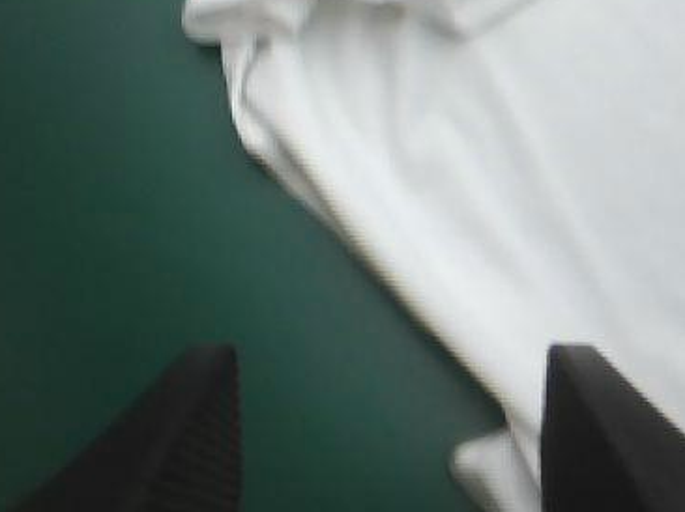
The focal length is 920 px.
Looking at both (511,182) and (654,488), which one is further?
(511,182)

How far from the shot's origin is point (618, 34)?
0.40 metres

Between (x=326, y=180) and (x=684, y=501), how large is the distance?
1.057ft

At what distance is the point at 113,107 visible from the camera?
419 millimetres

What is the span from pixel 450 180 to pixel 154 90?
0.461 ft

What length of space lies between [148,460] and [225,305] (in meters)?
0.30

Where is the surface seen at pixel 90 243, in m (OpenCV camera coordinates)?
(-0.107, -0.006, 0.402)

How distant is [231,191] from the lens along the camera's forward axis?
0.40 m

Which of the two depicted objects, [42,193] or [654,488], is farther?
[42,193]

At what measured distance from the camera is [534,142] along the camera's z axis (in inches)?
15.57

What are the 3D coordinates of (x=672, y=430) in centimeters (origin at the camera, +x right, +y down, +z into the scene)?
(3.4, 1.8, 9.5)

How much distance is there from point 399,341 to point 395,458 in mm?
45

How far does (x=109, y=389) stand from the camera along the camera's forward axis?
1.260 ft

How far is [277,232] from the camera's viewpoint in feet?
1.30

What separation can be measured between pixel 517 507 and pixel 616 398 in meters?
0.27

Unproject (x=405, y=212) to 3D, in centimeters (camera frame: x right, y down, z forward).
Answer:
(2.7, -1.9, 39.3)

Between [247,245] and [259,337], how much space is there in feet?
0.13

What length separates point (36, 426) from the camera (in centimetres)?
38.2

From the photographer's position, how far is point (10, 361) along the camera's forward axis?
390mm

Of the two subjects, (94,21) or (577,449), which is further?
(94,21)

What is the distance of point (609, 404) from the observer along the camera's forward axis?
9.9cm
